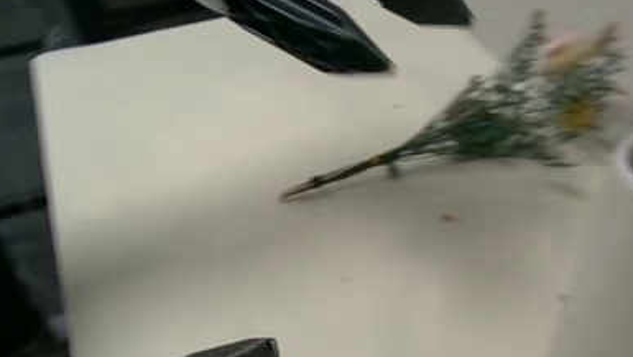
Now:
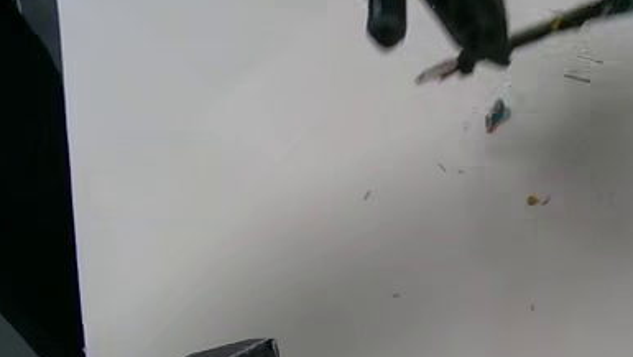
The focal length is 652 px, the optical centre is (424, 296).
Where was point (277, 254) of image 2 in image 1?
[243, 259]
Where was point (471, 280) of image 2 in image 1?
[404, 276]
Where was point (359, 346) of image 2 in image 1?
[315, 322]
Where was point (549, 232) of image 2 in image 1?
[465, 245]
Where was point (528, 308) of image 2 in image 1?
[451, 295]
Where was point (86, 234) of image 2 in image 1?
[69, 246]
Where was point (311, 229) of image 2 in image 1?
[272, 242]
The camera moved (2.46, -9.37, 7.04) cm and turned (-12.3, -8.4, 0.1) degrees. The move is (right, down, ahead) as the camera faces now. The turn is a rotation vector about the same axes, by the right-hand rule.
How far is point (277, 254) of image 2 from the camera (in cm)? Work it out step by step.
Match in image 1: (243, 259)
Lens distortion: small
Corrected for the turn = (243, 259) rotated by (12.3, 8.4, -0.1) degrees = (338, 118)
Shift in y = 118 − 254 = -136 px
Pixels from centre = 118 − 296 = -178 px
Depth = (focal length × move down − pixels from centre × move ahead) / shift = (652 × (-9.37) − (-178) × 7.04) / (-136) = (-6109.24 − (-1253.12)) / (-136) = -4856.12 / (-136) = 35.7 cm
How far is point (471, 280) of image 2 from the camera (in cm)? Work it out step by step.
Match in image 1: (404, 276)
Lens distortion: small
Corrected for the turn = (404, 276) rotated by (12.3, 8.4, -0.1) degrees = (501, 132)
Shift in y = 132 − 280 = -148 px
Pixels from centre = 132 − 296 = -164 px
Depth = (focal length × move down − pixels from centre × move ahead) / shift = (652 × (-9.37) − (-164) × 7.04) / (-148) = (-6109.24 − (-1154.56)) / (-148) = -4954.68 / (-148) = 33.5 cm
